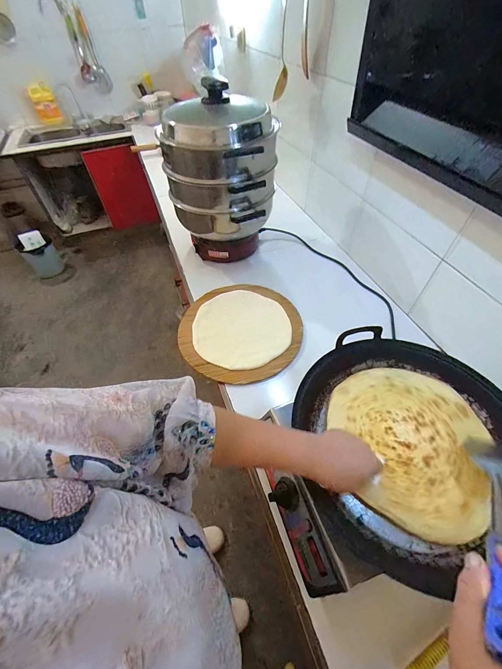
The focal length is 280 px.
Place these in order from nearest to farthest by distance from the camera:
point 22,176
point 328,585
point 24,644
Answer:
point 24,644 → point 328,585 → point 22,176

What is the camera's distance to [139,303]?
7.063ft

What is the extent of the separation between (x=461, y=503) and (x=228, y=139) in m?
0.91

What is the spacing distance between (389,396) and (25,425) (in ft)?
1.79

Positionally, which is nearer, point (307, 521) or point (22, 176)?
point (307, 521)

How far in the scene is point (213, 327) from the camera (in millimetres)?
845

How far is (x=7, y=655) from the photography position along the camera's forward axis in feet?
0.45

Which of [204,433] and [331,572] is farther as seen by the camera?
[331,572]

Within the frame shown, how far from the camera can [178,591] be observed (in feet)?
0.74

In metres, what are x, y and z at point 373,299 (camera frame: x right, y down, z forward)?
(0.522, -0.153, 1.245)

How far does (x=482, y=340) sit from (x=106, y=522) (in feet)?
2.89

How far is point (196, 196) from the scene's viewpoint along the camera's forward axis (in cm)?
82.9

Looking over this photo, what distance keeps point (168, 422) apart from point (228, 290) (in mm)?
655

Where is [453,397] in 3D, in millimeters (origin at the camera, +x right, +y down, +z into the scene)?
(372, 117, 542)

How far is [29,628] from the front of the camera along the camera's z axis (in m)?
0.14

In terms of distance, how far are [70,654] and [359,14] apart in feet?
4.42

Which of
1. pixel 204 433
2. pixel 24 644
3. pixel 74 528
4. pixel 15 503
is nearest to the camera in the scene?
pixel 24 644

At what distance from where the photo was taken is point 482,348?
0.74m

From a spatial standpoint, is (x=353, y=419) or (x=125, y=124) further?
(x=125, y=124)

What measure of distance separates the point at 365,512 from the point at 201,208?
852mm

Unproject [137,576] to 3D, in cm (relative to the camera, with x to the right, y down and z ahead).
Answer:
(-8.3, 17.5, 20.5)

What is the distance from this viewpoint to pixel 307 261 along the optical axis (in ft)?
3.97

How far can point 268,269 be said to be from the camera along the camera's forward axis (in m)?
1.24
